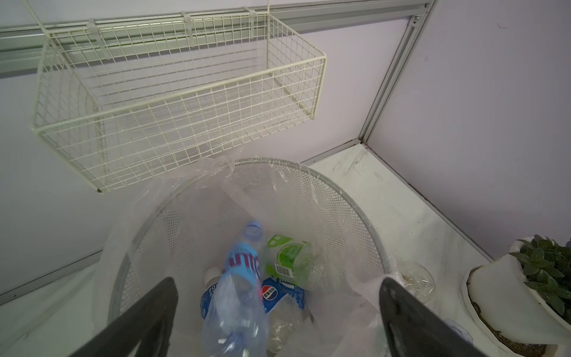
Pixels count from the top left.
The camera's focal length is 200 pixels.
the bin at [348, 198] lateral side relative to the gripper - right
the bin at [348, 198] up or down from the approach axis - down
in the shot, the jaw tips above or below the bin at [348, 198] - below
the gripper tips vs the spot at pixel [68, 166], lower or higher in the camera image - lower
